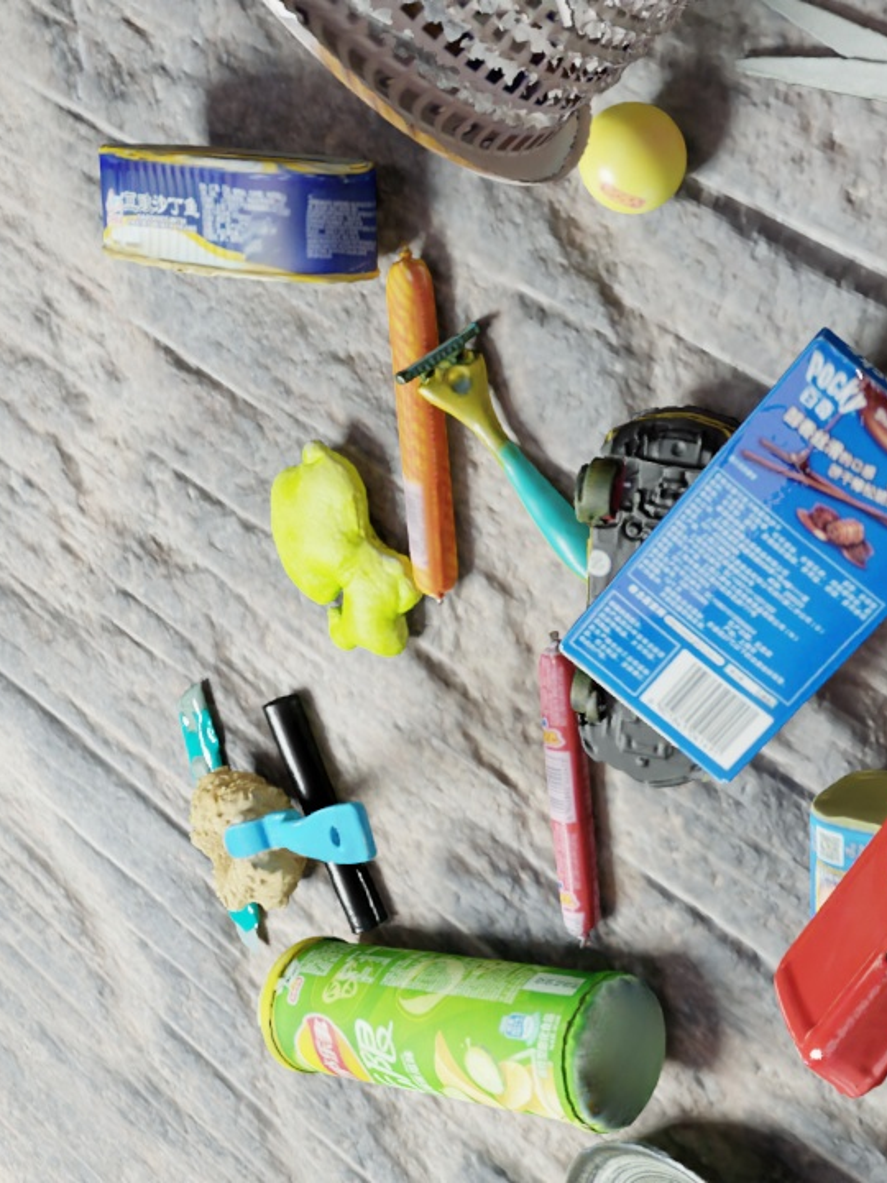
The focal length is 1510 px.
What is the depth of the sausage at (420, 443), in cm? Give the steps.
Opposite edges: (407, 248), (436, 599)
Real span across the line of sight ≈ 15.7 cm
Span in the image = √((436 − 407)² + (599 − 248)²) = 352 px
Distance from the camera = focal length × real span ÷ span in the image = 1510 × 15.7 ÷ 352 = 67.3 cm
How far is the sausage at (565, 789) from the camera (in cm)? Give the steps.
Opposite edges: (551, 634), (585, 943)
Real span across the line of sight ≈ 14.1 cm
Span in the image = √((585 − 551)² + (943 − 634)²) = 311 px
Distance from the camera = focal length × real span ÷ span in the image = 1510 × 14.1 ÷ 311 = 68.5 cm
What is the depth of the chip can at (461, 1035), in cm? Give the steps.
Opposite edges: (263, 984), (662, 1066)
Real span across the line of sight ≈ 19.9 cm
Span in the image = √((662 − 263)² + (1066 − 984)²) = 407 px
Distance from the camera = focal length × real span ÷ span in the image = 1510 × 19.9 ÷ 407 = 73.8 cm
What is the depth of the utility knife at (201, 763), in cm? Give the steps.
Opposite edges: (191, 684), (252, 949)
Real span across the line of sight ≈ 15.4 cm
Span in the image = √((252 − 191)² + (949 − 684)²) = 272 px
Distance from the camera = focal length × real span ÷ span in the image = 1510 × 15.4 ÷ 272 = 85.5 cm
